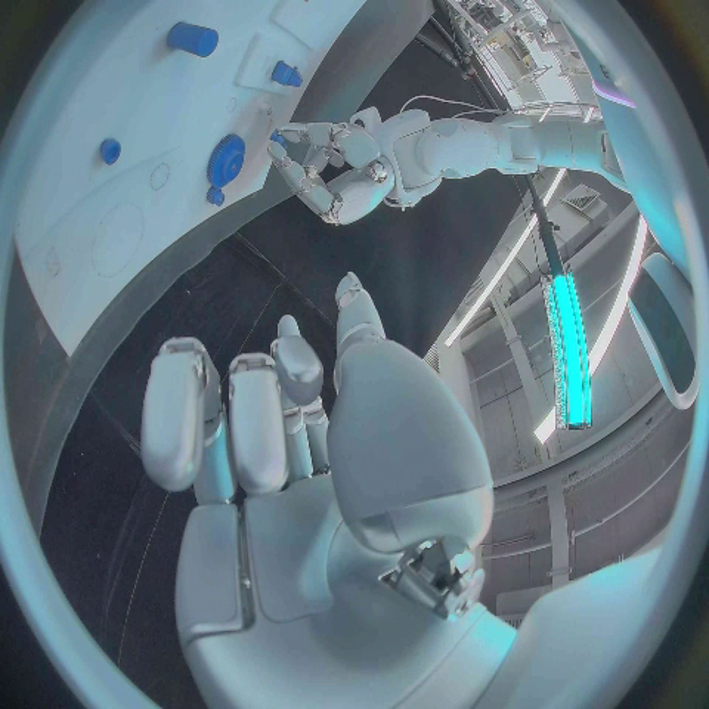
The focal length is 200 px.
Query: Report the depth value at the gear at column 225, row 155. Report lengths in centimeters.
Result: 17 centimeters
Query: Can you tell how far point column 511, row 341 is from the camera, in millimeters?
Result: 1705 millimeters
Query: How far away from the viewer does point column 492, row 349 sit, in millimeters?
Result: 2357 millimeters
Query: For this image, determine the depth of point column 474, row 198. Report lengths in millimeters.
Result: 818 millimeters
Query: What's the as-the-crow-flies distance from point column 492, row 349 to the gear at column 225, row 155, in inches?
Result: 122 inches
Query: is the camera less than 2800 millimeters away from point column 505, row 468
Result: yes
